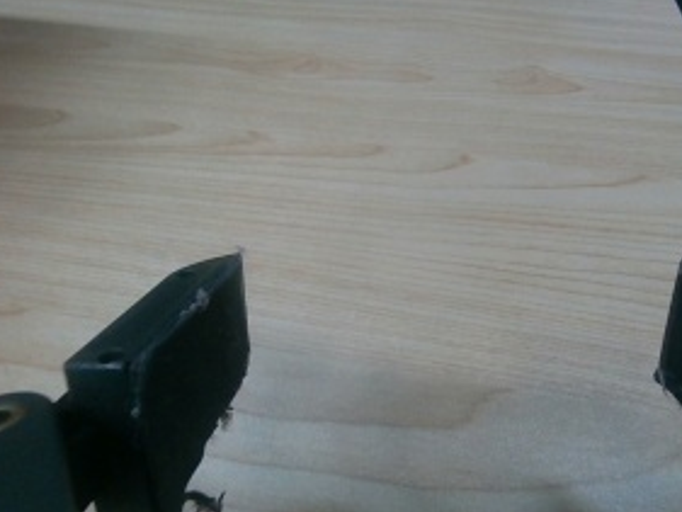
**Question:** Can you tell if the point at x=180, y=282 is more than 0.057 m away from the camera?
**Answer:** yep

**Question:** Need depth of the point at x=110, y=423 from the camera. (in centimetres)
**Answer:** 6.7 cm

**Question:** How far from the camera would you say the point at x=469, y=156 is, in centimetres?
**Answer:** 19.9 cm

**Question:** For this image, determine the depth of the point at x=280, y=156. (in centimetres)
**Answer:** 20.5 cm

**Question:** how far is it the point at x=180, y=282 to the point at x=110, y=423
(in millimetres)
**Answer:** 26 mm

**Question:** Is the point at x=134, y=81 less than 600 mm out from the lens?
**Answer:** yep

